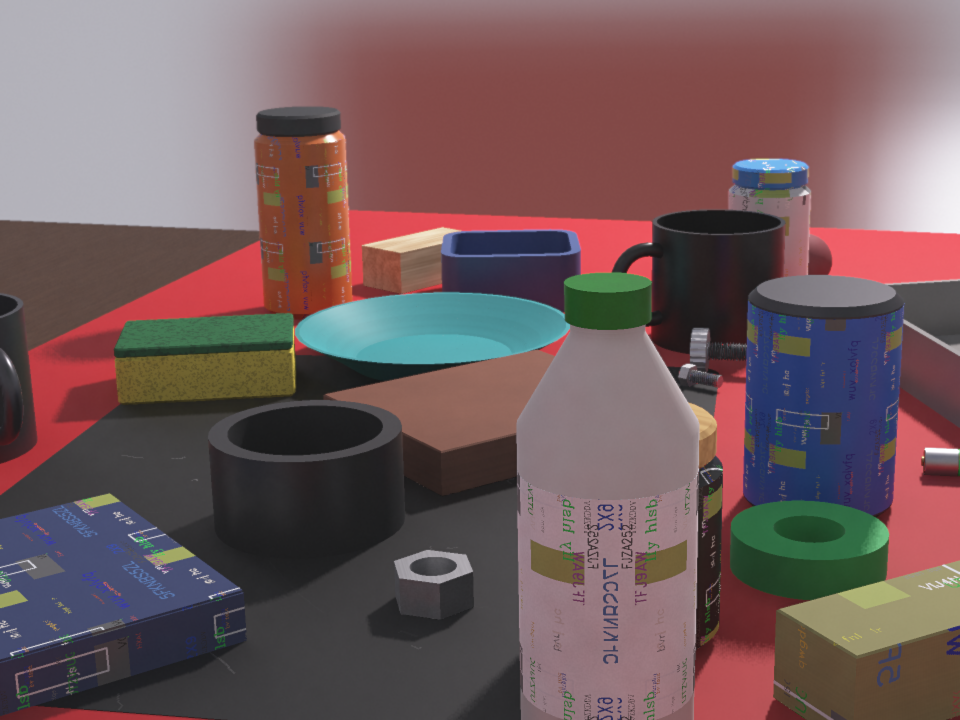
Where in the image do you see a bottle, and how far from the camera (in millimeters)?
(607, 519), 525 millimeters

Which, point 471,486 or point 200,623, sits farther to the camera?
point 471,486

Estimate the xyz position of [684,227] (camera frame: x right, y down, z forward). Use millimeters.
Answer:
(145, -94, 1103)

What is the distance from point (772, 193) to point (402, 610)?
0.577 m

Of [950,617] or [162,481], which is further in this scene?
[162,481]

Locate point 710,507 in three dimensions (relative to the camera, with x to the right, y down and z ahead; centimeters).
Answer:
(9.0, 5.8, 61.1)

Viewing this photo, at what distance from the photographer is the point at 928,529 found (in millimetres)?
750

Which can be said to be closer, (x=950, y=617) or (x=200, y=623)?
(x=950, y=617)

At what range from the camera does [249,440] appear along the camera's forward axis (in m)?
0.787

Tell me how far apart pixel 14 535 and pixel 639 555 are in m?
0.319

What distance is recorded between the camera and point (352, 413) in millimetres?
794

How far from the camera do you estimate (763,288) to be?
762 millimetres

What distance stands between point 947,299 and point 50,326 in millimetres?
3916

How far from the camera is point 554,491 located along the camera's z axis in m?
0.529

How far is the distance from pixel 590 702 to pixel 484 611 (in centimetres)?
13.3

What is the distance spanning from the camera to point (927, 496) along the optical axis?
79.1 cm

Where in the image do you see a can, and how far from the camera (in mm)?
(822, 391), 733 mm

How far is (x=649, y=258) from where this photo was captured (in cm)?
133.7

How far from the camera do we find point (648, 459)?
52.1 centimetres
